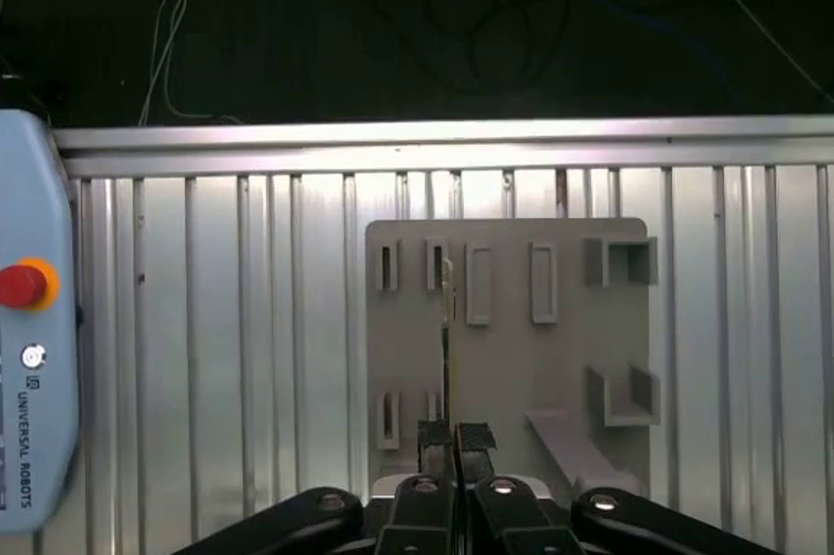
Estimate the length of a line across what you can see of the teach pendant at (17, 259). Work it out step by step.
Real span ≈ 29.4 cm
Opposite edges: (17, 110), (17, 532)
Span in the image = 532 − 110 = 422 px
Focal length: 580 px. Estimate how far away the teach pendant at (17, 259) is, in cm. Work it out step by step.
Depth = focal length × real span / span in the image = 580 × 29.4 / 422 = 40.4 cm
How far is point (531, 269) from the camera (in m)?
0.416
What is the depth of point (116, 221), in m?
0.430
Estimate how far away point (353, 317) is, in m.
0.431
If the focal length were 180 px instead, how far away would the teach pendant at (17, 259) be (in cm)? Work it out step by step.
Depth = focal length × real span / span in the image = 180 × 29.4 / 422 = 12.5 cm
